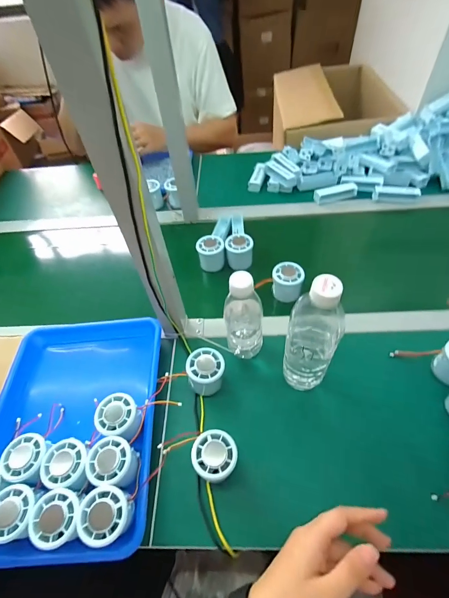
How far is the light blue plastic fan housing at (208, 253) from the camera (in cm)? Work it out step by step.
Endpoints: (210, 234), (210, 273)
True size ≈ 8.2 cm
Size in the image = 273 - 234 = 39 px
Focal length ≈ 310 px
Distance = focal length · true size / size in the image = 310 · 8.2 / 39 = 65.2 cm
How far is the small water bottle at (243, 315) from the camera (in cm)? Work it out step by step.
Endpoints: (243, 270), (243, 358)
True size ≈ 13.8 cm
Size in the image = 358 - 270 = 88 px
Distance = focal length · true size / size in the image = 310 · 13.8 / 88 = 48.6 cm
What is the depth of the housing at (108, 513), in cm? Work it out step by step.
Endpoints: (104, 486), (104, 547)
True size ≈ 7.3 cm
Size in the image = 547 - 486 = 61 px
Distance = focal length · true size / size in the image = 310 · 7.3 / 61 = 37.1 cm
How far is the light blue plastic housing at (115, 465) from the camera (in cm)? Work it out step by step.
Endpoints: (85, 463), (139, 463)
True size ≈ 7.0 cm
Size in the image = 139 - 85 = 54 px
Distance = focal length · true size / size in the image = 310 · 7.0 / 54 = 40.2 cm
